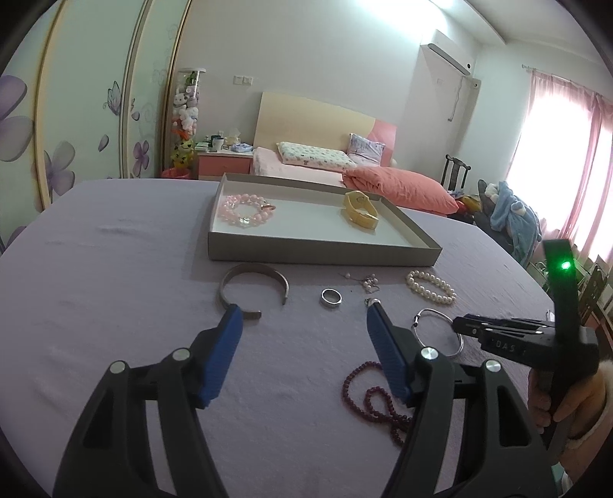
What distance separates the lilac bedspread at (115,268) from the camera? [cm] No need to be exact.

Roughly 19 centimeters.

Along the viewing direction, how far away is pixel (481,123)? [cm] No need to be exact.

Maybe 208 centimeters.

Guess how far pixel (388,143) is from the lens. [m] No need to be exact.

Depth: 2.29 meters.

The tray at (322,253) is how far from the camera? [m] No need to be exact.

The tray at (322,253) sits about 0.26 meters away.

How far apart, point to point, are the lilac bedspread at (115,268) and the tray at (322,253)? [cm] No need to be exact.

approx 23 centimeters

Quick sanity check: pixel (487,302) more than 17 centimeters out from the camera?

Yes.

